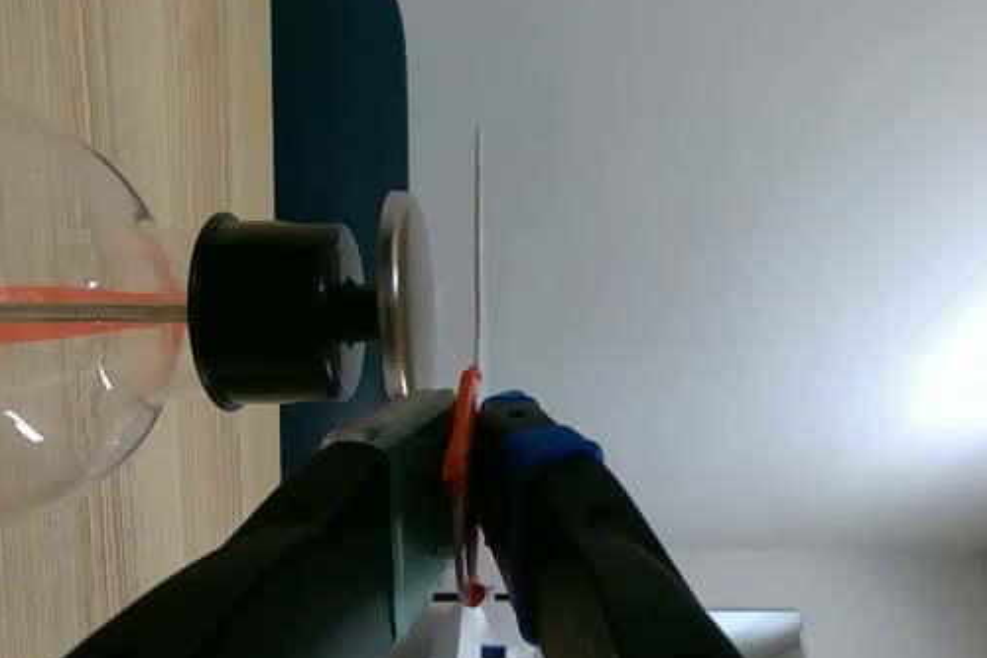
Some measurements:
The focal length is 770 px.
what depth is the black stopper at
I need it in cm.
13.9 cm
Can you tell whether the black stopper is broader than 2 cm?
yes
